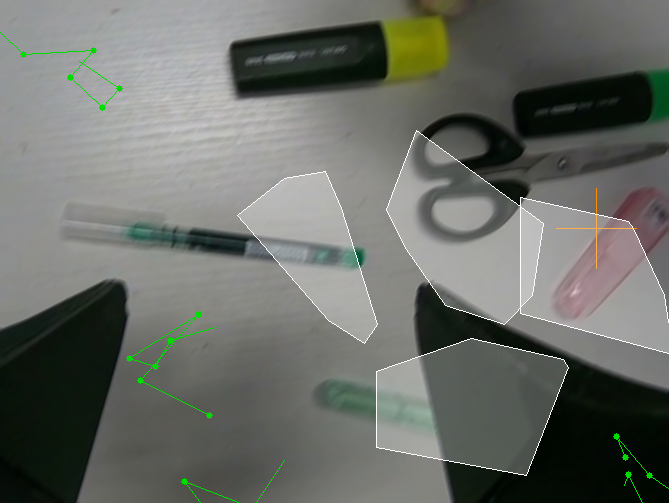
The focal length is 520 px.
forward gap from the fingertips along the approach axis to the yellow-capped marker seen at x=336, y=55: 0.138m
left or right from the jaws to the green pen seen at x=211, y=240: left
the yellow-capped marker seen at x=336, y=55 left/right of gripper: right
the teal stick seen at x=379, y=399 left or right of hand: right
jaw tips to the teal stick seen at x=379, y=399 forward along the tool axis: 0.017m
